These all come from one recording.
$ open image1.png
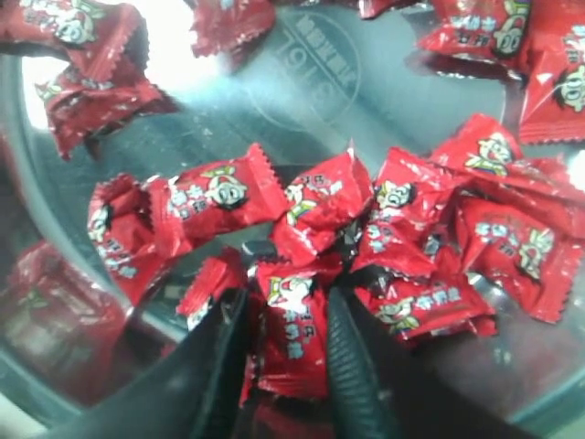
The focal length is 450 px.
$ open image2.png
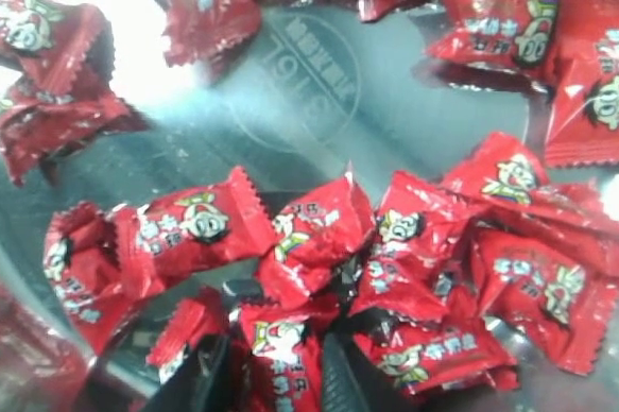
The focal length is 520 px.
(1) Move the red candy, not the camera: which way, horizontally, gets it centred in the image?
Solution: left
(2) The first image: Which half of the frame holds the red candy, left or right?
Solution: right
